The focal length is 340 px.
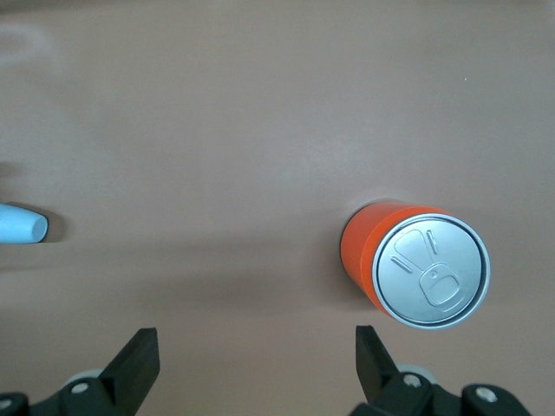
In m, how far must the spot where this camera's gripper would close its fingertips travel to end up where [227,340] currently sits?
0.57

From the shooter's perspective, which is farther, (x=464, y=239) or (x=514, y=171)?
(x=514, y=171)

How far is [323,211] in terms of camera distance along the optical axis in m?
0.67

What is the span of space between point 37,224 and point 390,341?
0.73 m

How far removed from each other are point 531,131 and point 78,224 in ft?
3.01

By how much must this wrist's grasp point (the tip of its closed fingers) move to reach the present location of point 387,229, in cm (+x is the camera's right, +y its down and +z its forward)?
(16.4, -3.1, 31.5)

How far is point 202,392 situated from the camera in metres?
0.69

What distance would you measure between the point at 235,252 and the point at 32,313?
0.44 meters

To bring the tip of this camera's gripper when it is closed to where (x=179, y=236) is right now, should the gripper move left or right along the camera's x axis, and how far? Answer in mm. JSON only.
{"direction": "left", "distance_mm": 188}

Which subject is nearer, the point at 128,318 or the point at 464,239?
the point at 464,239

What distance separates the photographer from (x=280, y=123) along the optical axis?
654mm

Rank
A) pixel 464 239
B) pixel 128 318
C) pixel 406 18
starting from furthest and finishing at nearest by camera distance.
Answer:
pixel 128 318
pixel 406 18
pixel 464 239

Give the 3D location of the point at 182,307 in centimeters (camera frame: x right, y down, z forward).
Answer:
(-19.7, 19.9, 68.1)

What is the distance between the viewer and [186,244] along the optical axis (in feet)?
2.20

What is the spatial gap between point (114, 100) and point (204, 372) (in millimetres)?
575

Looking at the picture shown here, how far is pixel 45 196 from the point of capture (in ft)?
2.18

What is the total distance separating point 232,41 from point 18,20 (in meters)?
0.41

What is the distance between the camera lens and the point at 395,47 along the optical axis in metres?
0.64

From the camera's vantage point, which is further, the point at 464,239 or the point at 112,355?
the point at 112,355

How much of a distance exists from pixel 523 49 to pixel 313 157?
0.45 m

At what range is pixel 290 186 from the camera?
0.66 m

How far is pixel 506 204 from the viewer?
2.173 ft

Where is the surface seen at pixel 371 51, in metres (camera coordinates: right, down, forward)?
(0.178, -0.305, 0.644)

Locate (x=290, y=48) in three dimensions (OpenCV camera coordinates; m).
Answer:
(0.022, -0.310, 0.645)

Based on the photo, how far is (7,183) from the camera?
664mm

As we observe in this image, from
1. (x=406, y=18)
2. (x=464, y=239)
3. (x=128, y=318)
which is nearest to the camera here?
(x=464, y=239)

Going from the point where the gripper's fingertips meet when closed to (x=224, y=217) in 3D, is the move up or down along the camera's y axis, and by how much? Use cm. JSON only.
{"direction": "up", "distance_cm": 4.4}
